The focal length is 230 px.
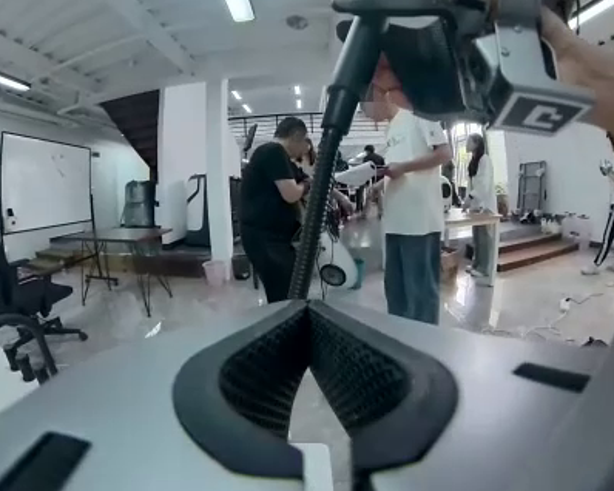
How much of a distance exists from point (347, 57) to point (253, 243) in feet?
3.850

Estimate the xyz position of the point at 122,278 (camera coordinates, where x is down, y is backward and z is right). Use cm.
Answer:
(54.5, -264.8, -239.0)

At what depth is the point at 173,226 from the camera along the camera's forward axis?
10.013ft

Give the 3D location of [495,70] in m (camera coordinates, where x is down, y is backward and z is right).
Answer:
(-0.102, -0.096, 0.122)

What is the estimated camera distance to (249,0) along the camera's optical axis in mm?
1066

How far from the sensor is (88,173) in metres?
2.044

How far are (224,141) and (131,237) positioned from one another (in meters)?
1.512

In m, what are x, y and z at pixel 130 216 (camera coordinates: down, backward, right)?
(-0.379, -3.643, -3.214)

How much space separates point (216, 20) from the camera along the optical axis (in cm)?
152.4

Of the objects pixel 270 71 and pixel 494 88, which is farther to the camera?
pixel 270 71

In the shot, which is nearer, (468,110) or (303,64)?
(468,110)

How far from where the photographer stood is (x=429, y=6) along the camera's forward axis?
3.86 inches

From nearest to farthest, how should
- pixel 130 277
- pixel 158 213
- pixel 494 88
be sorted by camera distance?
1. pixel 494 88
2. pixel 130 277
3. pixel 158 213

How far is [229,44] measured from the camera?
6.395ft

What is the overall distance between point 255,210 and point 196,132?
2.863m

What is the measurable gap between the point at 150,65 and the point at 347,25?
3.533 meters

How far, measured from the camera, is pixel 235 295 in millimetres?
2416

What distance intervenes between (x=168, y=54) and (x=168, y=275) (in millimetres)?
2692

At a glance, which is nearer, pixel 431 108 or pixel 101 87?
pixel 431 108

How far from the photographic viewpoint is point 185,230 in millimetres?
3274

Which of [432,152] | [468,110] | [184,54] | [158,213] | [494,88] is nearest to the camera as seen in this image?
[494,88]

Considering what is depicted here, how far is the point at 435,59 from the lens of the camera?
0.441ft

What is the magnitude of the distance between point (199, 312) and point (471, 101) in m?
2.328
